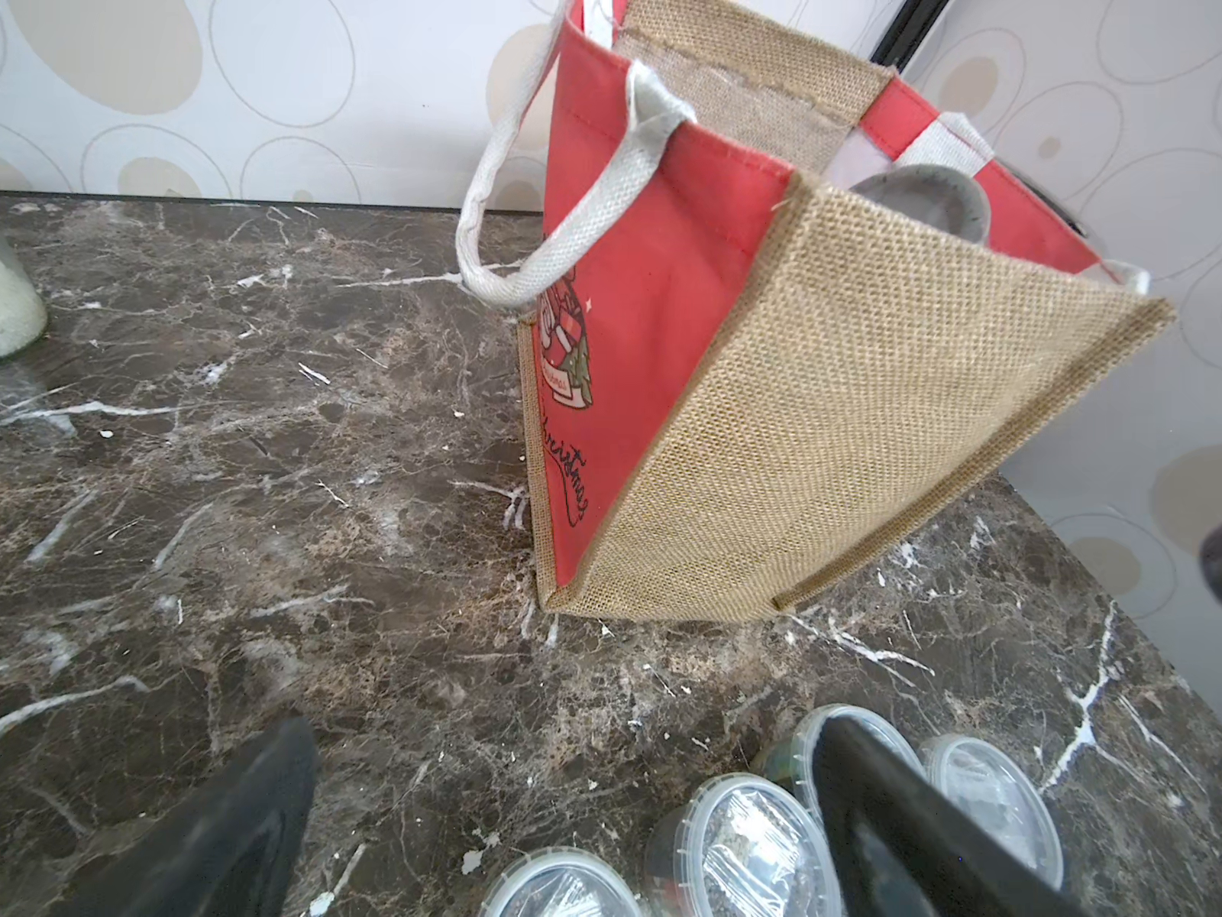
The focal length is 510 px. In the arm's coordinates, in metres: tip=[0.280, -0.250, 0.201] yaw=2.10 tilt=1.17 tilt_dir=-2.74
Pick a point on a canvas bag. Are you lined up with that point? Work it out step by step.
Canvas bag: at (790, 364)
Where the gripper would land if lowered vertically: (446, 841)
Offset right in the image ≈ 0.084 m
Offset up in the image ≈ 0.119 m
Image right, in the arm's axes = (cos(yaw), sin(yaw)) = (cos(2.10), sin(2.10)) = (-0.505, 0.863)
Image up, in the arm's axes = (-sin(yaw), cos(yaw)) = (-0.863, -0.505)
Move = offset right · image right + offset up · image up = 0.084 · (-0.505, 0.863) + 0.119 · (-0.863, -0.505) = (-0.145, 0.012) m
Target = tip + move = (0.280, -0.250) + (-0.145, 0.012) = (0.135, -0.238) m
Distance to move = √((-0.145)² + 0.012²) = 0.145 m
Lined up (within 0.02 m)? 0.145 ≥ 0.02, so no
